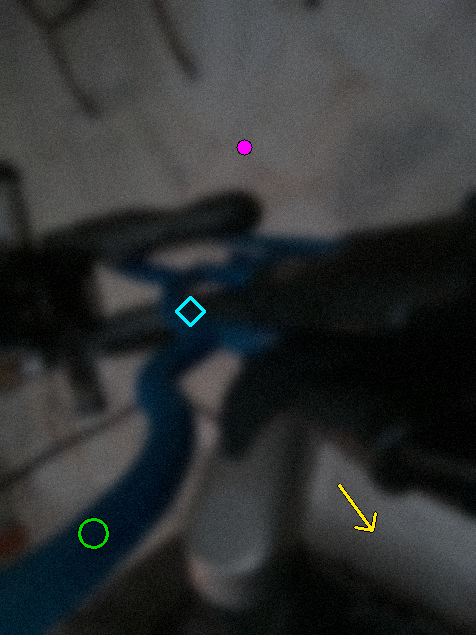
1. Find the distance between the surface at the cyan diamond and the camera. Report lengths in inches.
4.1 inches
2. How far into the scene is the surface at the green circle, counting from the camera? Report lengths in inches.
2.4 inches
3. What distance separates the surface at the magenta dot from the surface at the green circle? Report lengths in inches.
39.6 inches
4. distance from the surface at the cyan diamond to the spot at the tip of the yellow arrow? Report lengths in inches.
42.3 inches
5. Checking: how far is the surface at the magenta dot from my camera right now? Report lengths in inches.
37.7 inches
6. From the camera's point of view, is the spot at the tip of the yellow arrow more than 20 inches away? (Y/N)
Y
